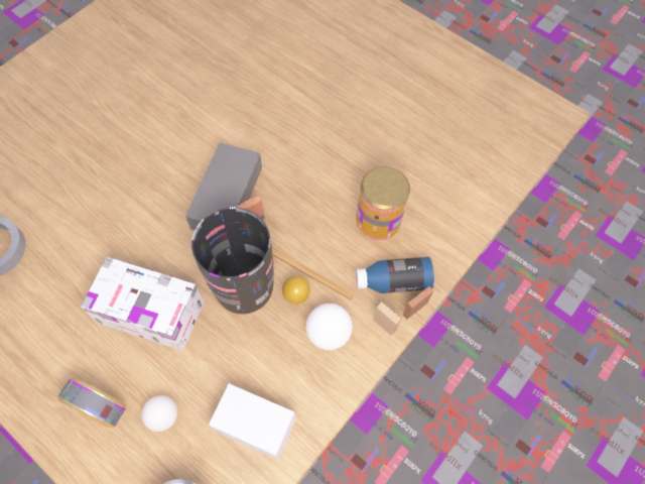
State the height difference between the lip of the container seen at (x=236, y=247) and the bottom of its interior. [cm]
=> 15.2 centimetres
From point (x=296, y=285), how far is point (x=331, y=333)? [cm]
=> 9.4 centimetres
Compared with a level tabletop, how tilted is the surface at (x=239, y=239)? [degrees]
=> 88°
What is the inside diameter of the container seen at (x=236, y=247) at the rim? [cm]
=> 9.9 centimetres
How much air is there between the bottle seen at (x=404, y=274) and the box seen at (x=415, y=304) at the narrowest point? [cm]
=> 0.7 centimetres
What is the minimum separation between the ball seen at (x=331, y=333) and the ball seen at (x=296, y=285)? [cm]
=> 2.4 centimetres
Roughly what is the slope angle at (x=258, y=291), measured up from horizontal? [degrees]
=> 88°
